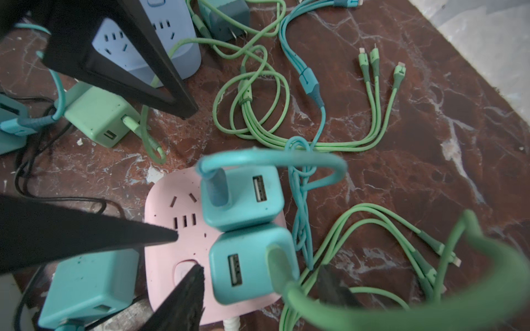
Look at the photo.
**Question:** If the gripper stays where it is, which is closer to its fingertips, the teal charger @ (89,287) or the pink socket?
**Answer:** The pink socket.

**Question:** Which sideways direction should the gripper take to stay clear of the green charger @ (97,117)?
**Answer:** Right.

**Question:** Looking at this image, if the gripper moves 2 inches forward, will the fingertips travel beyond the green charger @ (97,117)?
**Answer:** No.

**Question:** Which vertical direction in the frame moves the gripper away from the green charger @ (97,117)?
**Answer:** Down.

